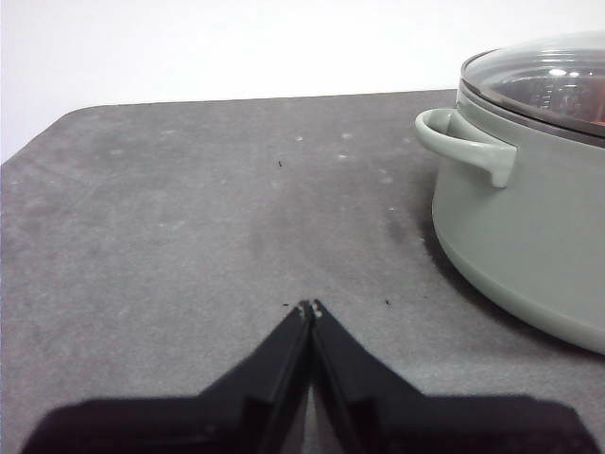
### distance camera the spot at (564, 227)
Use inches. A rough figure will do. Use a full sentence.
In camera coordinates, the spot at (564, 227) has a depth of 9 inches.

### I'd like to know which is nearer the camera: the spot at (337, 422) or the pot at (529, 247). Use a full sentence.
The spot at (337, 422) and the pot at (529, 247) differ in depth, and the closer of them is the spot at (337, 422).

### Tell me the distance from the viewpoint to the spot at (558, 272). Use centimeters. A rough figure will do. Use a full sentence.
The estimated depth of the spot at (558, 272) from the camera is 24 centimeters.

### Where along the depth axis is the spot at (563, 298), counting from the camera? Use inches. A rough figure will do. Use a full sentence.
The spot at (563, 298) sits 10 inches from the camera.

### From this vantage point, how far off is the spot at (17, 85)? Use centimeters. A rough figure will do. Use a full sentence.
Measured from the camera, the spot at (17, 85) is 71 centimeters away.

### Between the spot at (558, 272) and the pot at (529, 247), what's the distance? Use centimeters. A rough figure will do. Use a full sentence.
The Euclidean distance from the spot at (558, 272) to the pot at (529, 247) measures 2 centimeters.

